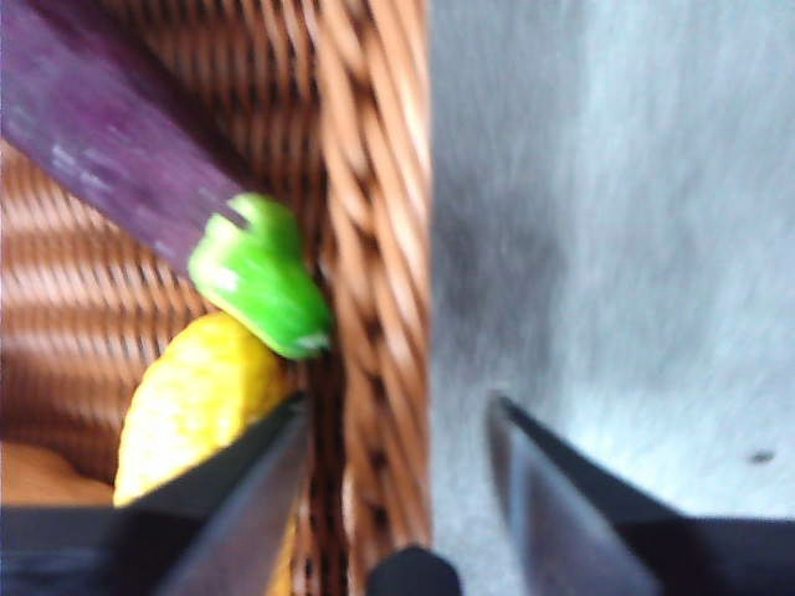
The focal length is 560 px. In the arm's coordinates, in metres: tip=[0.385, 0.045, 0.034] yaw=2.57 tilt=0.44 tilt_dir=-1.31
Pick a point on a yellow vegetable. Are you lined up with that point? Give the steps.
Yellow vegetable: pixel (200, 386)
Where the gripper would land: (406, 404)
Error right in the picture ≈ -0.040 m
Error up in the picture ≈ 0.006 m
Picture right, in the arm's axes = (cos(yaw), sin(yaw)) = (cos(2.57), sin(2.57)) = (-0.841, 0.541)
Picture up, in the arm's axes = (-sin(yaw), cos(yaw)) = (-0.541, -0.841)
Move = error right * picture right + error up * picture up = -0.040 * (-0.841, 0.541) + 0.006 * (-0.541, -0.841) = (0.030, -0.027) m
Goal = tip + move = (0.385, 0.045) + (0.030, -0.027) = (0.415, 0.018) m
Length of the move = sqrt(0.030^2 + (-0.027)^2) = 0.040 m
Lined up (within 0.02 m)? 0.040 >= 0.02, so no
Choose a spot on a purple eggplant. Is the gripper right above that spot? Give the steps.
Purple eggplant: pixel (101, 138)
Where the gripper would land: (406, 404)
Error right in the picture ≈ -0.057 m
Error up in the picture ≈ 0.059 m
Picture right, in the arm's axes = (cos(yaw), sin(yaw)) = (cos(2.57), sin(2.57)) = (-0.841, 0.541)
Picture up, in the arm's axes = (-sin(yaw), cos(yaw)) = (-0.541, -0.841)
Move = error right * picture right + error up * picture up = -0.057 * (-0.841, 0.541) + 0.059 * (-0.541, -0.841) = (0.016, -0.080) m
Goal = tip + move = (0.385, 0.045) + (0.016, -0.080) = (0.401, -0.035) m
Length of the move = sqrt(0.016^2 + (-0.080)^2) = 0.082 m
Lined up (within 0.02 m)? 0.082 >= 0.02, so no
